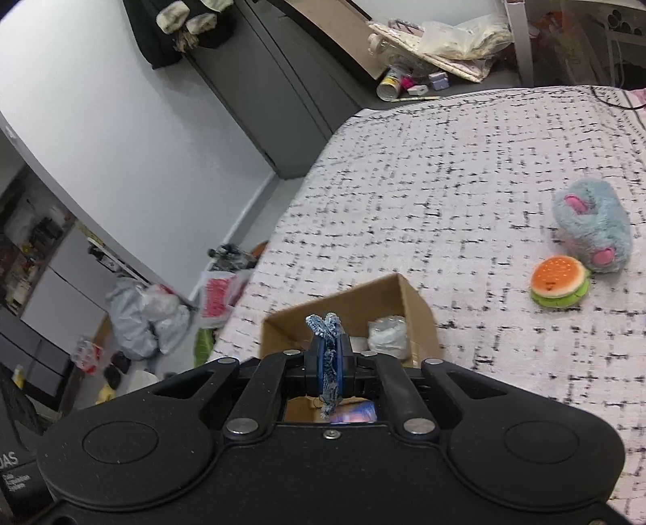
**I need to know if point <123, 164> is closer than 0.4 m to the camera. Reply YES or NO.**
NO

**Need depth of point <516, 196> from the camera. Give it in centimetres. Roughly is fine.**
Estimated at 33 cm.

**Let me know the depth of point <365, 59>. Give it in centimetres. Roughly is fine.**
Close to 71 cm.

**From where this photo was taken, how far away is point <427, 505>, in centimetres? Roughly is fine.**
4 cm from the camera.

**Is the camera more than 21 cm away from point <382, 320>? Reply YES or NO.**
YES

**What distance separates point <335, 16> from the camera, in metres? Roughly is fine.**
Roughly 0.70 m from the viewpoint.

